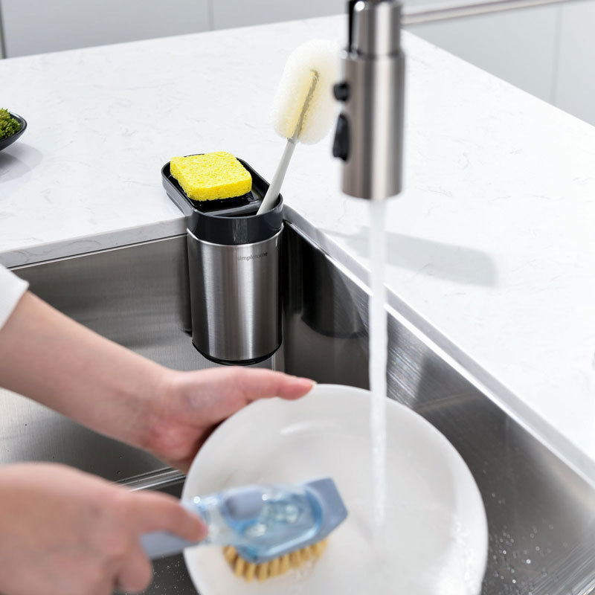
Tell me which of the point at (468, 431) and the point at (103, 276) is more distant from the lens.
the point at (103, 276)

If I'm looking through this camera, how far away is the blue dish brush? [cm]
approximately 87.7 cm

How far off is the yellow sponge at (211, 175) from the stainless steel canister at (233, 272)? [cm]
approximately 9.6 cm

